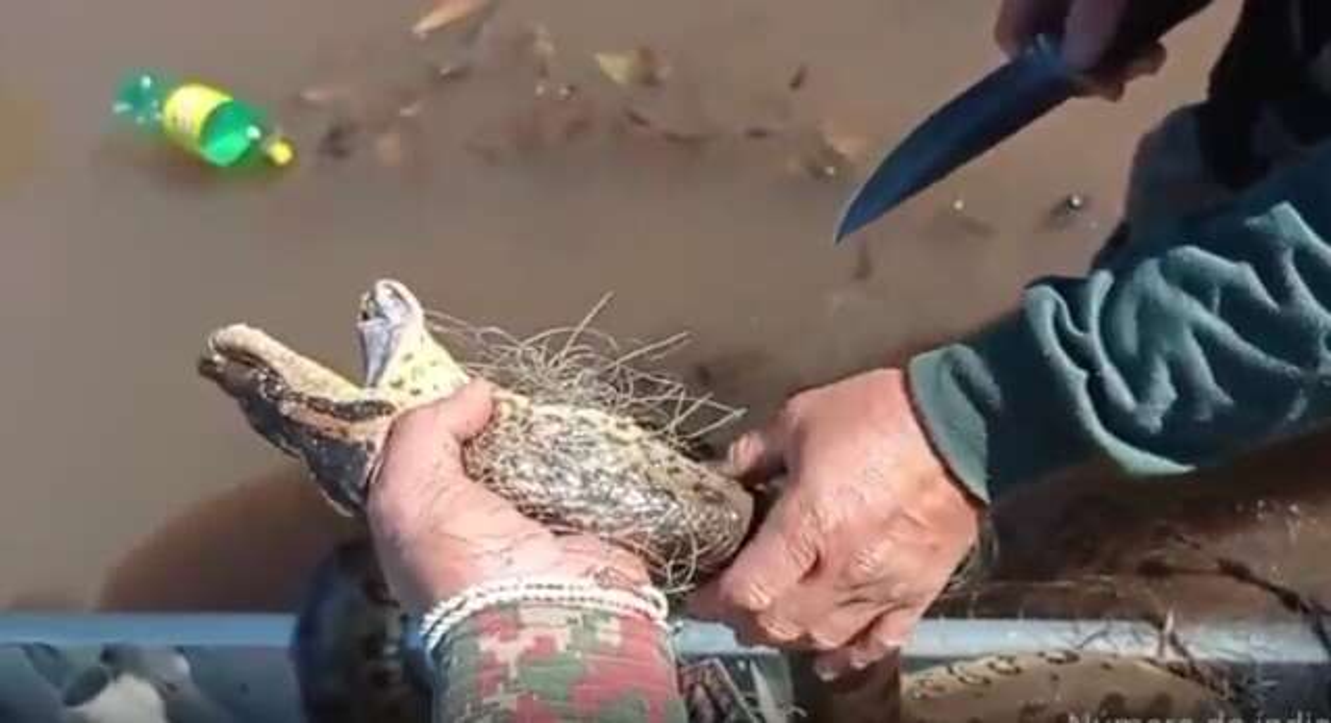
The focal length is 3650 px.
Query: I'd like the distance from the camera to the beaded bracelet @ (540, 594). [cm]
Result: 107.0 centimetres
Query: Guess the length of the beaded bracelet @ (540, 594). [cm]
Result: 7.0 centimetres
